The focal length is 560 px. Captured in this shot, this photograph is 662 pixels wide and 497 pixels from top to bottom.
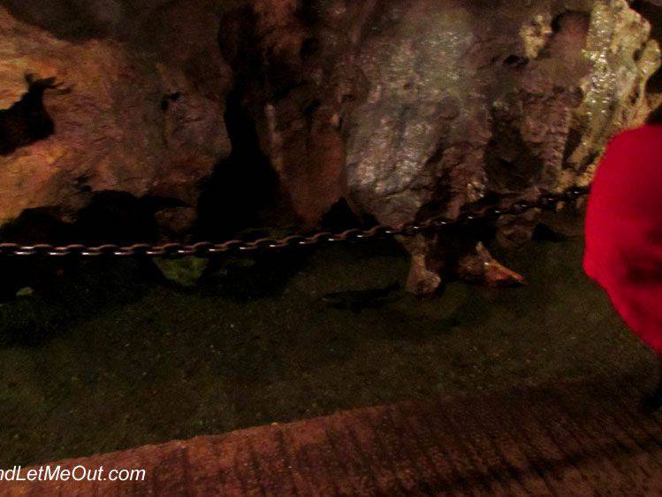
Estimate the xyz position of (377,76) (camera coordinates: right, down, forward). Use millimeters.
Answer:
(321, -1177, 3800)

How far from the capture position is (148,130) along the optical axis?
3.53m

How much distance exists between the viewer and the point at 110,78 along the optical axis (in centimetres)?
351

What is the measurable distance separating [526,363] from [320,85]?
2386 mm

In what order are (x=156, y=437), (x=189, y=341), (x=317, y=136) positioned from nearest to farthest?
(x=156, y=437), (x=189, y=341), (x=317, y=136)

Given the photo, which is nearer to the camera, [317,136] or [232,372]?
[232,372]

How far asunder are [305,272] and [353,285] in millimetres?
383

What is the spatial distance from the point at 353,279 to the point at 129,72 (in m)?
2.03

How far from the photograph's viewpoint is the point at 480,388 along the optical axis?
310cm

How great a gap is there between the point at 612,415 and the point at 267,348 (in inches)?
75.5

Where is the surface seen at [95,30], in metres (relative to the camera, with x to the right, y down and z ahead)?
(-1.60, -1.48, 3.79)

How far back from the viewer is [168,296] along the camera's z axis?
3811 mm

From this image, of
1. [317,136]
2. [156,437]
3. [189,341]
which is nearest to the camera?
[156,437]

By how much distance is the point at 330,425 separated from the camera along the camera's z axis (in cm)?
239

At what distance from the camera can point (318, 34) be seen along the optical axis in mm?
4110

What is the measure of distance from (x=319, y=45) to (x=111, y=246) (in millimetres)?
2806

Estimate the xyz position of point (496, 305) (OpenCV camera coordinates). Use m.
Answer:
(1.12, 0.39, 3.75)

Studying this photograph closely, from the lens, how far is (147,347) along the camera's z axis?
3.40 meters

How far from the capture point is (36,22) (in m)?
3.73

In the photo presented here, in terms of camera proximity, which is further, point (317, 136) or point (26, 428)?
point (317, 136)

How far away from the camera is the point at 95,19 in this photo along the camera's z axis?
12.6 feet

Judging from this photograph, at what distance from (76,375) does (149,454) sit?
121 centimetres

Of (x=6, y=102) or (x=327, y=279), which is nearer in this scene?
(x=6, y=102)
